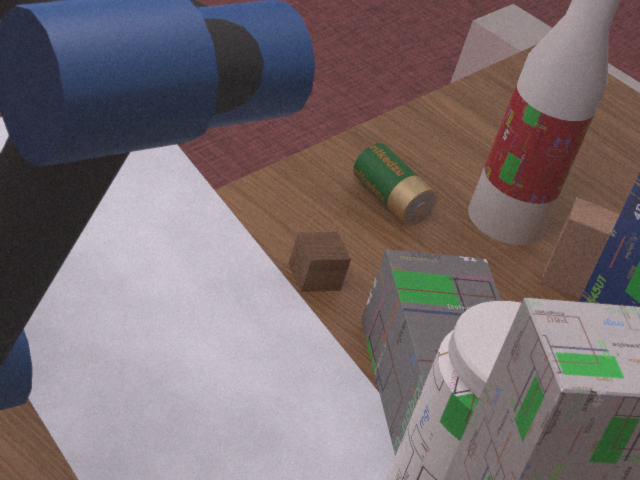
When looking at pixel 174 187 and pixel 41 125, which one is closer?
pixel 41 125

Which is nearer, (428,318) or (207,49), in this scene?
(207,49)

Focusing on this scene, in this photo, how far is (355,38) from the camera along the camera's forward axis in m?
3.044

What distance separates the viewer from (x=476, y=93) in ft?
4.231

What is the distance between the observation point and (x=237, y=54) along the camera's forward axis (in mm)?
601

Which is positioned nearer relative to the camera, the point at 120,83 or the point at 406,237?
the point at 120,83

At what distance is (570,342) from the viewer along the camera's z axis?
0.537m

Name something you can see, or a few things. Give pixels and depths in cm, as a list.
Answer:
- battery (395, 184): 110.2 cm

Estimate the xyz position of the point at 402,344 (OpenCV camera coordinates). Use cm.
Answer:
(5.1, 6.4, 92.8)

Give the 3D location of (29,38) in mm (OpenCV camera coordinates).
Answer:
(-93, -64, 480)

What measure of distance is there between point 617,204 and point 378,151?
8.55 inches

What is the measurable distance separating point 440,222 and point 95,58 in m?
0.675

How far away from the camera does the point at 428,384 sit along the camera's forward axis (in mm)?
805

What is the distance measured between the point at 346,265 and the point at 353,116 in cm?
181.3

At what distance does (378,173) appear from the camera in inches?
43.79

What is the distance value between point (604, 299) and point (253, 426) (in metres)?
0.238

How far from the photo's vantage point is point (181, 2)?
0.502 meters

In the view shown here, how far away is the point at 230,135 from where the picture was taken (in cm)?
266.4
